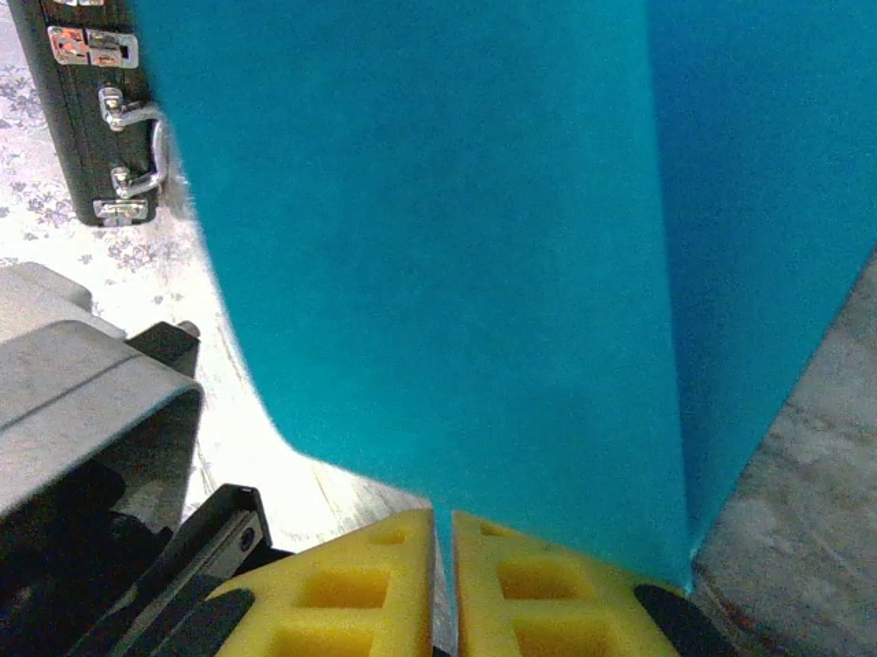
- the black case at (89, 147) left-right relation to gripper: left
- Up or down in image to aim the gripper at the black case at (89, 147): up
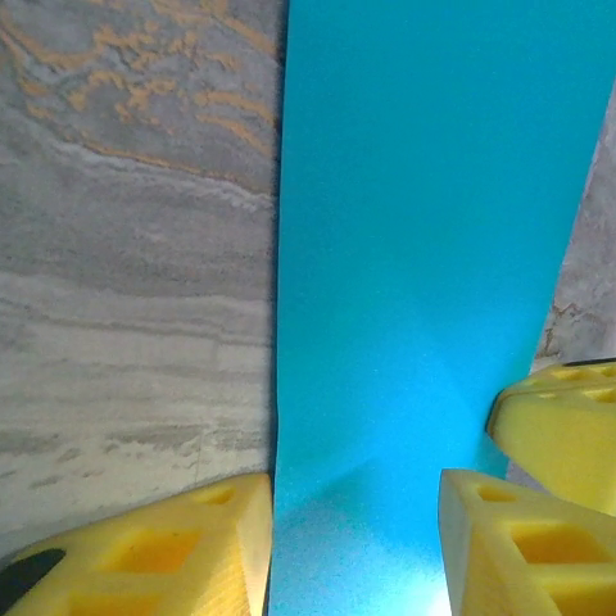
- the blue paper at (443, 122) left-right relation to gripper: right
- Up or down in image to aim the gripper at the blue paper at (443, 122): up
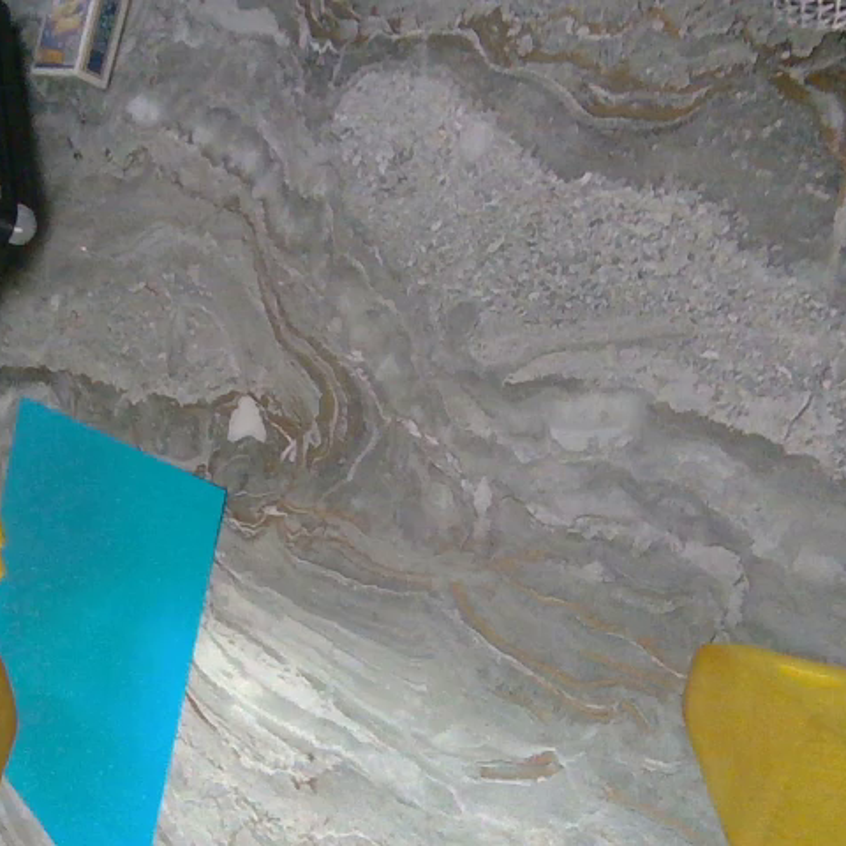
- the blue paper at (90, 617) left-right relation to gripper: left
